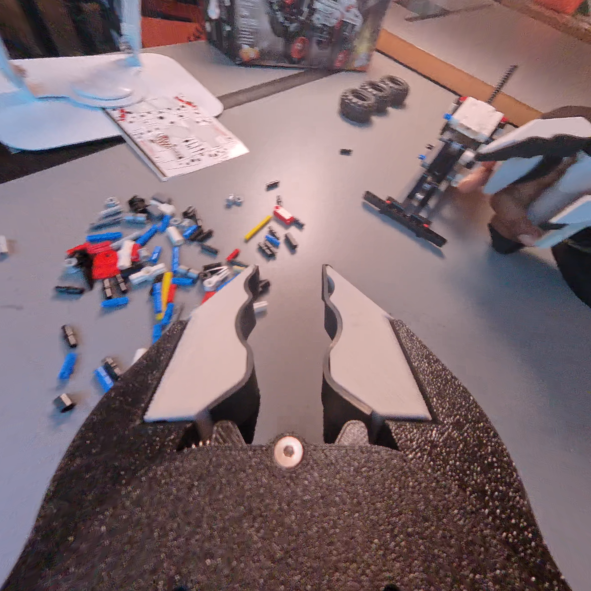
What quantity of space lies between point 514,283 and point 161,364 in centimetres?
34.3

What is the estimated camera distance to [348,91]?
0.368 meters

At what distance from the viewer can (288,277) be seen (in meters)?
0.218

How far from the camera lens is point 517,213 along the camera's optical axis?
25.1 centimetres

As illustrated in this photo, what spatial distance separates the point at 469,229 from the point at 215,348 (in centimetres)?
33.9

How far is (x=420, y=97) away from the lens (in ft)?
1.552

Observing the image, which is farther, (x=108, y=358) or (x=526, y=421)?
(x=526, y=421)

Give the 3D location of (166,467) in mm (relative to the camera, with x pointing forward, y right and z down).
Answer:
(49, -26, 34)

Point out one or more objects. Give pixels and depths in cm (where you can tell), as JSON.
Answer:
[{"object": "grey table", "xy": [367, 287]}, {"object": "yellow stick", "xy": [257, 227], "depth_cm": 23.1}]

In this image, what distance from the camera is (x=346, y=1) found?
38.2cm

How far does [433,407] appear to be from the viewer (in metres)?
0.065

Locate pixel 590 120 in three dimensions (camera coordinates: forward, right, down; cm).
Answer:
(19.7, 23.4, -13.9)

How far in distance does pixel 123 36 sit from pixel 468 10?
3.831ft

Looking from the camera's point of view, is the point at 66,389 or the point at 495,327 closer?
the point at 66,389

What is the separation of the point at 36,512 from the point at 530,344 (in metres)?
0.370

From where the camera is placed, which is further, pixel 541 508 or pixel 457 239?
pixel 457 239

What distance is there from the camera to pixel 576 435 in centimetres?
19.7

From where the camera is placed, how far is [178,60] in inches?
14.37
